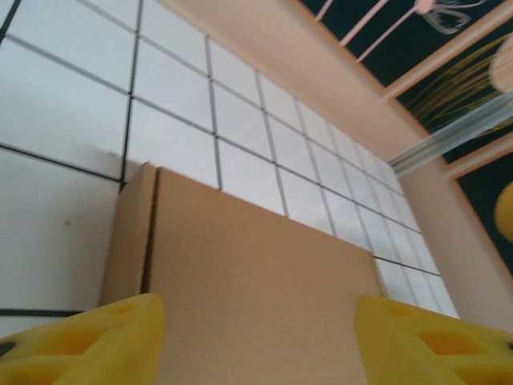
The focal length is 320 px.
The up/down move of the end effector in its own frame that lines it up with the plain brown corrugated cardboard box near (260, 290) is 9 cm down.
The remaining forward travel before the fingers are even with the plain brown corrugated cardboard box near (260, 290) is 10 cm.
